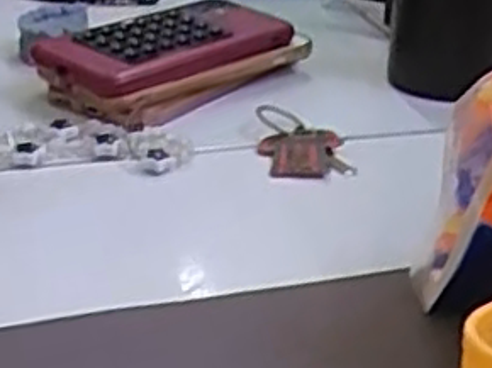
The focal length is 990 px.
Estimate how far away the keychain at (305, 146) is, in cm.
52.7
